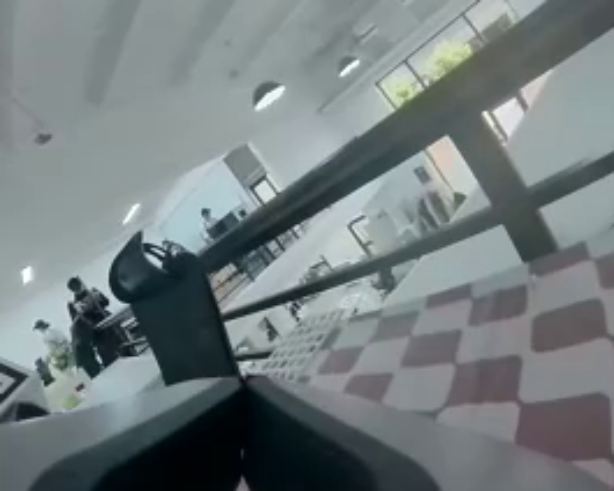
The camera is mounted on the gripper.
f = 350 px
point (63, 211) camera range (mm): 4142
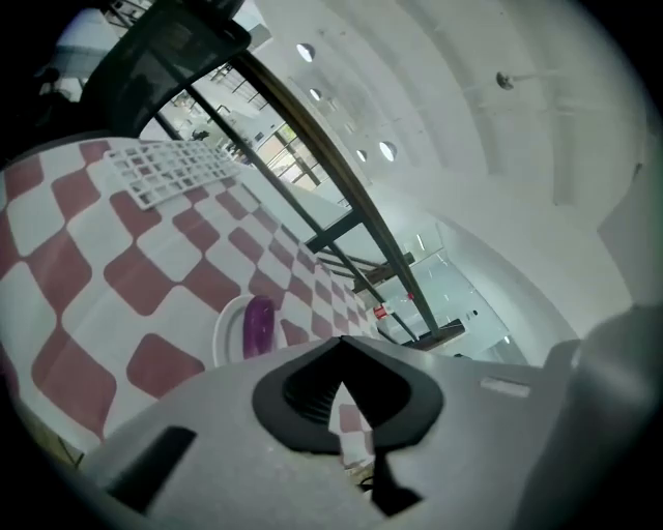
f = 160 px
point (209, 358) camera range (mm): 155
